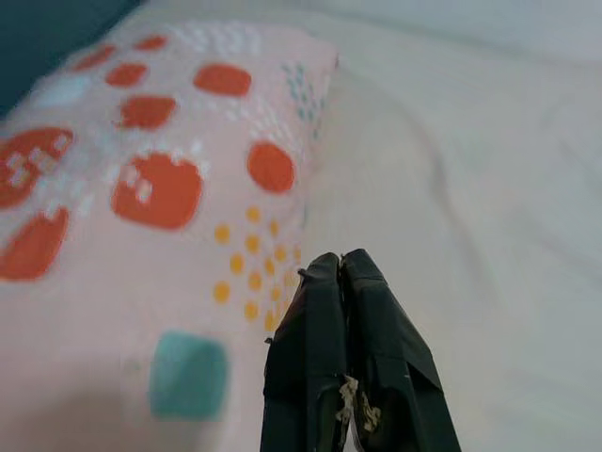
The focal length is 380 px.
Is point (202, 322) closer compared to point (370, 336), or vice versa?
point (370, 336)

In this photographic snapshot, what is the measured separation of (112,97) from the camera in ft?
1.196

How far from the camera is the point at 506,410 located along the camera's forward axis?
0.366 meters

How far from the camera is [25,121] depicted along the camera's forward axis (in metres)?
0.342

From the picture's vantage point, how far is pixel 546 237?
1.633ft

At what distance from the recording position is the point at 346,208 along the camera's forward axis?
1.612 feet

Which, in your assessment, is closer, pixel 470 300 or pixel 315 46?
pixel 470 300

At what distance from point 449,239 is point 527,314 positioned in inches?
4.63

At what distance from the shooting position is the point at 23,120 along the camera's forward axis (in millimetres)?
345

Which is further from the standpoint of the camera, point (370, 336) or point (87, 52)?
point (87, 52)

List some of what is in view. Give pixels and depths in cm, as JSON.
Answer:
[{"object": "mattress", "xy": [508, 187], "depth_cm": 54.7}]

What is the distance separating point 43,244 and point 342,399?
0.269 m

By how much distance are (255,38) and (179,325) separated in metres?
0.370

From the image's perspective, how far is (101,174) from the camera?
298mm

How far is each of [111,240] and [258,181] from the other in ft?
0.419

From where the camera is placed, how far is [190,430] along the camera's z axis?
221 mm

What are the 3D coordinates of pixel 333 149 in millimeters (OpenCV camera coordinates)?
(45, -106, 553)

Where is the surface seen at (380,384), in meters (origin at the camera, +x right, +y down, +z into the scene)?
(0.013, 0.027, 0.064)
